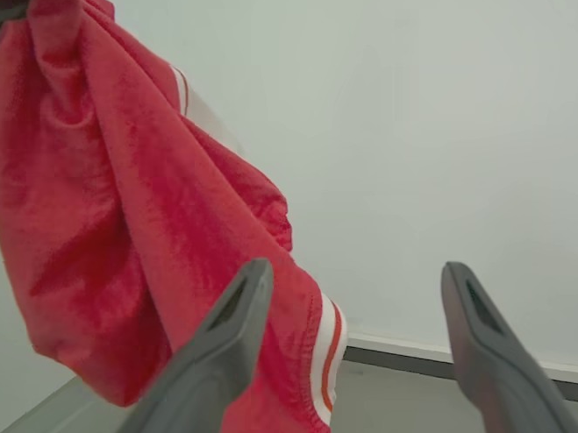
Tell me how far into the scene the spot at column 255, row 100 sits, measured from the camera. [centimeters]
76.4
Tell me how far into the scene the spot at column 492, row 39 sits, measured from the camera. [centimeters]
52.3
Tell me how far into the scene the spot at column 178, row 419 sits, measured from the camera. [centimeters]
7.0
Tell me how far into the scene the spot at column 3, row 418 sits, measured from the camera. [centimeters]
75.8
Tell me how far into the scene the spot at column 6, row 207 sits, measured from the camera. [centimeters]
19.6
Tell me how far into the scene the spot at column 426, row 278 sits, measured from the camera. [centimeters]
70.9
